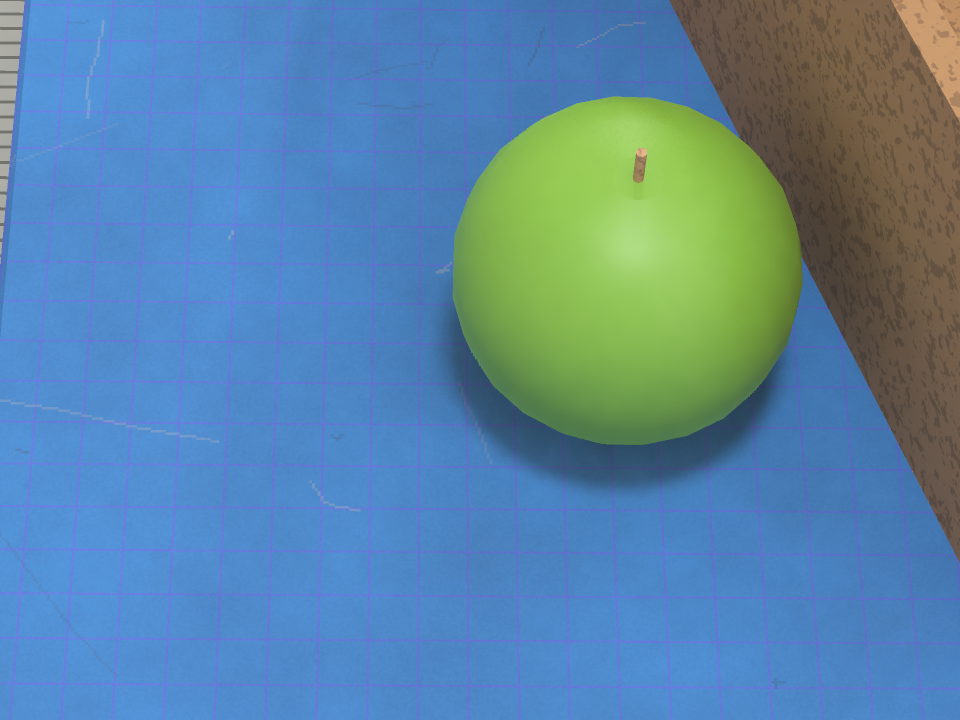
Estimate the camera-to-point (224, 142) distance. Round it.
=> 78 cm
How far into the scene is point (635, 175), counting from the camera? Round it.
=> 68 cm
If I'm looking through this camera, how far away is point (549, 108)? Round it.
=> 79 cm
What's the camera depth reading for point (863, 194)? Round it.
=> 71 cm
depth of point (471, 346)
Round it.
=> 71 cm
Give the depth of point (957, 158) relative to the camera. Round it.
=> 65 cm
